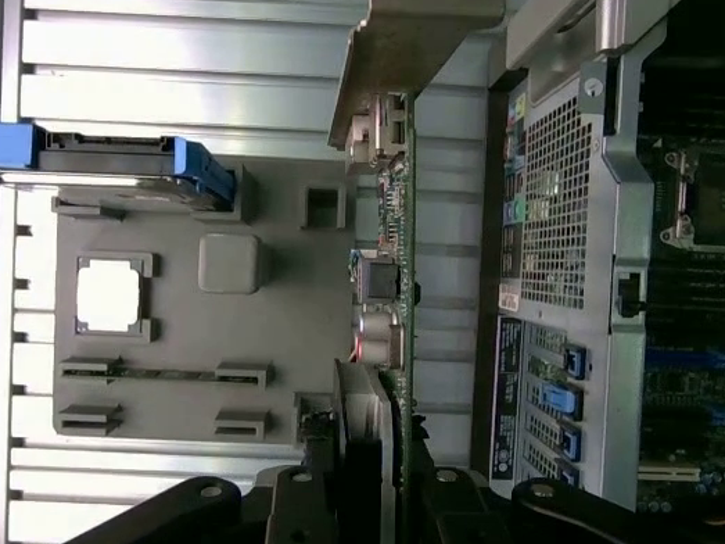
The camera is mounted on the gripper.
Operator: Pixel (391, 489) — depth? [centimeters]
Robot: 12.0 centimeters.
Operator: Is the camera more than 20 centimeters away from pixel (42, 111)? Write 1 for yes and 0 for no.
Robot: 1
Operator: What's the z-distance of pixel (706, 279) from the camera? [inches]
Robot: 16.0 inches.
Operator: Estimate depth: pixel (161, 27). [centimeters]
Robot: 39.8 centimeters.
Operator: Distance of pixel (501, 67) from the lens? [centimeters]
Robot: 37.0 centimeters.
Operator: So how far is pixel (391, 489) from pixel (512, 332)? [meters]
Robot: 0.299 meters.
